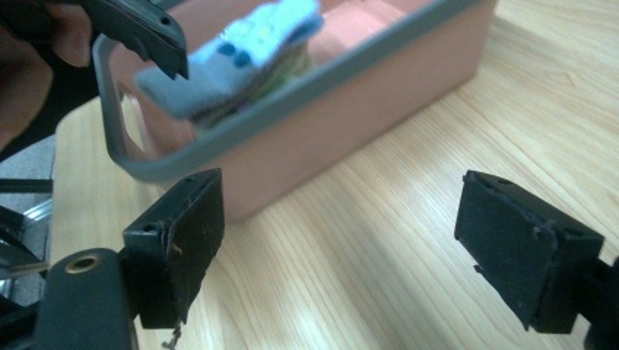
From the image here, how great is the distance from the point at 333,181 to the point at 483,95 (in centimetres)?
13.0

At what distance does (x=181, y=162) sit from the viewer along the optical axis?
15.7 cm

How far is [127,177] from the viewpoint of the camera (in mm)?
287

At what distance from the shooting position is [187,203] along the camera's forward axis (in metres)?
0.073

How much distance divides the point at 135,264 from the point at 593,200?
8.85 inches

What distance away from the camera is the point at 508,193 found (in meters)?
0.077

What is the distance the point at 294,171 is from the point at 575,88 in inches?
8.00

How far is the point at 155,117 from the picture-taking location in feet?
0.884

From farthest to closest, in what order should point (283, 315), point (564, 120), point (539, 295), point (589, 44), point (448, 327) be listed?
1. point (589, 44)
2. point (564, 120)
3. point (283, 315)
4. point (448, 327)
5. point (539, 295)

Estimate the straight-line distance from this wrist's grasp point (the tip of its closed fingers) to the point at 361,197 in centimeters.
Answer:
10.7

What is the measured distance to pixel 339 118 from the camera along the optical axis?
0.198 metres

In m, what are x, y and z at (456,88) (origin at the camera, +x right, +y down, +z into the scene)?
(0.114, -0.067, 0.245)

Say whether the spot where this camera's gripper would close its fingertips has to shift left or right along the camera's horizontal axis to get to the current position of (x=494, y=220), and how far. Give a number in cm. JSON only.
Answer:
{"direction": "right", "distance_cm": 3.8}

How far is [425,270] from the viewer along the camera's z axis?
0.590ft

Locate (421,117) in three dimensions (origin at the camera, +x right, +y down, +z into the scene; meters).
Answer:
(0.084, -0.043, 0.238)

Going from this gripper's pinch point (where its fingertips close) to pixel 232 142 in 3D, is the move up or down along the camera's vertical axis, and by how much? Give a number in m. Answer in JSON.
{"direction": "up", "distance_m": 0.023}

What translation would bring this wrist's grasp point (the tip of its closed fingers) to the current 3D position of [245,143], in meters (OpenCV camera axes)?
(-0.043, -0.023, 0.061)

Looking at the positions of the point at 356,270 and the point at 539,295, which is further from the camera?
the point at 356,270

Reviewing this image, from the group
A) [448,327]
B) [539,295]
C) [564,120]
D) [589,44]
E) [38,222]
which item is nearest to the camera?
[539,295]

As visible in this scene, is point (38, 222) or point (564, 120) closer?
point (564, 120)

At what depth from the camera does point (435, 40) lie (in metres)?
0.191

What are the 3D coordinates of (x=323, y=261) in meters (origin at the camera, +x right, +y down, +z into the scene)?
(0.009, 0.055, 0.199)

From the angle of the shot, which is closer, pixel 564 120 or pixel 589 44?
pixel 564 120

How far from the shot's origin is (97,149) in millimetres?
322

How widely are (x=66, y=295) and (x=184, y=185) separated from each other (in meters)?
0.035

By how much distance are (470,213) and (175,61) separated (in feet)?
0.382

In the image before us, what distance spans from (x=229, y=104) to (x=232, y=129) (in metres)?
0.066
